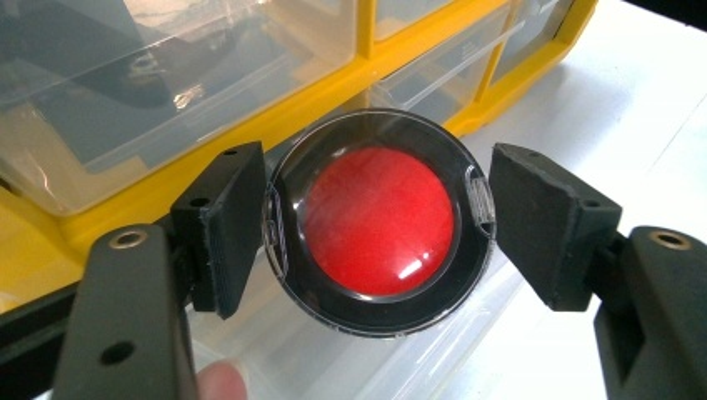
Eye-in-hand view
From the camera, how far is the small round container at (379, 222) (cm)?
9.1 centimetres
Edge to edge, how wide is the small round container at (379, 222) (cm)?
5.7 centimetres
